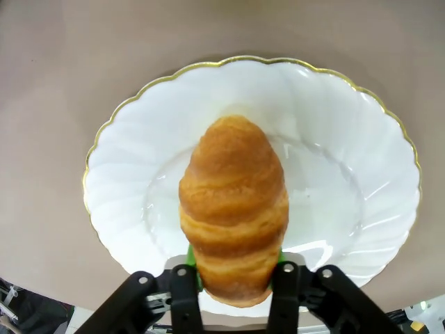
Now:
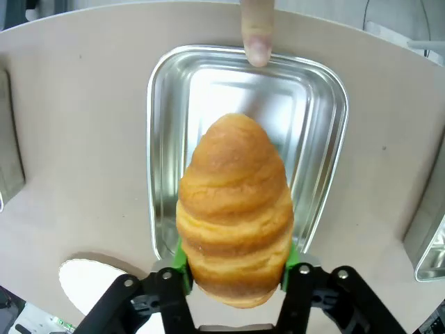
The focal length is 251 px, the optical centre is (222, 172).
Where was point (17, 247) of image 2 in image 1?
[11, 194]
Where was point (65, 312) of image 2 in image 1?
hidden
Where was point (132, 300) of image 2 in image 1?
on the gripper
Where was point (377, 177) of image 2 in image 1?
out of view
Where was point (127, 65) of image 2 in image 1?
out of view
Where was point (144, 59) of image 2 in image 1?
out of view
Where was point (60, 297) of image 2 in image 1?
[110, 275]
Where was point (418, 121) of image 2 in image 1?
out of view
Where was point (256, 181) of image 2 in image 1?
moved
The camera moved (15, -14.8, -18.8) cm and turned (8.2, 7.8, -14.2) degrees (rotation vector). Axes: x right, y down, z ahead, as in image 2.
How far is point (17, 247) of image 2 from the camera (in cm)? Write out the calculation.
Match in image 1: (11, 194)
Lens distortion: too large to triangulate
Estimated depth ~ 33.9 cm
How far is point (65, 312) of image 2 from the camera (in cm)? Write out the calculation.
Match in image 1: hidden, so can't triangulate
Estimated depth ~ 41.5 cm
